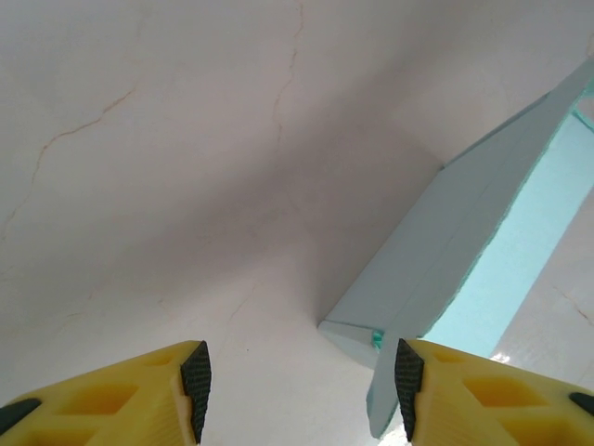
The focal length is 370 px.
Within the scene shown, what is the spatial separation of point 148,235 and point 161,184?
3.5cm

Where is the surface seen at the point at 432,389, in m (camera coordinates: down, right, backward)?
(0.032, 0.026, -0.070)

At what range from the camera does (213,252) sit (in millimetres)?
237

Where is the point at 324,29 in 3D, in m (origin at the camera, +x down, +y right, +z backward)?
(-0.154, 0.021, -0.290)

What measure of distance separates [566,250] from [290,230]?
20.9 centimetres

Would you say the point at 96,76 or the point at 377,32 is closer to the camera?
the point at 96,76

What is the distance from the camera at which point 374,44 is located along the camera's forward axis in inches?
11.52

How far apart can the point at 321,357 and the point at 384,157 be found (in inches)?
5.80

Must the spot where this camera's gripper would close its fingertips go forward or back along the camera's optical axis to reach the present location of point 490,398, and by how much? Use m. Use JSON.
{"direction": "back", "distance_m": 0.022}

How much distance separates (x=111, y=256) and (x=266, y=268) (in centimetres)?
9.8

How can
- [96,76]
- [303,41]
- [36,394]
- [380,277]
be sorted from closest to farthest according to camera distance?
[36,394]
[380,277]
[96,76]
[303,41]

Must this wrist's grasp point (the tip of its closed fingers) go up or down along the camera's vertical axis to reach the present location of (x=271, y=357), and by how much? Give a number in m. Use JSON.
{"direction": "down", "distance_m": 0.049}

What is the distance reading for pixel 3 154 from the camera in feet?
0.77

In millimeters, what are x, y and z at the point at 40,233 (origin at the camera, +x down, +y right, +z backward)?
(7, -161, -226)

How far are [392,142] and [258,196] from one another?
10.9cm

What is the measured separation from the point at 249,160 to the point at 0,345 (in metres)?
0.18

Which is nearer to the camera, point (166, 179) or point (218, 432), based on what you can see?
point (218, 432)

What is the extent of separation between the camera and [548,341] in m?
0.25

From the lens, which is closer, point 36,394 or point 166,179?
point 36,394

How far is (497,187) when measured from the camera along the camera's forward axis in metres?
0.16

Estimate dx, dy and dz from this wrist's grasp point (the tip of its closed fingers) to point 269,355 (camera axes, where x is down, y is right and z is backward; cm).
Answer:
(4.8, -1.9, -13.3)

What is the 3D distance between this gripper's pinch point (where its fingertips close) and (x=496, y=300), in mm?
90

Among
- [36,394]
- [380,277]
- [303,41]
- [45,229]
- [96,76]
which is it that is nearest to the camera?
[36,394]

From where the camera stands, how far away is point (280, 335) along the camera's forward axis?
231 mm

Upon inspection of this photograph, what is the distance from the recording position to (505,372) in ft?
0.23

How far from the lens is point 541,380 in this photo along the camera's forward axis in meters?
0.07

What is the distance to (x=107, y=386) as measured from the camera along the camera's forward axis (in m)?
0.07
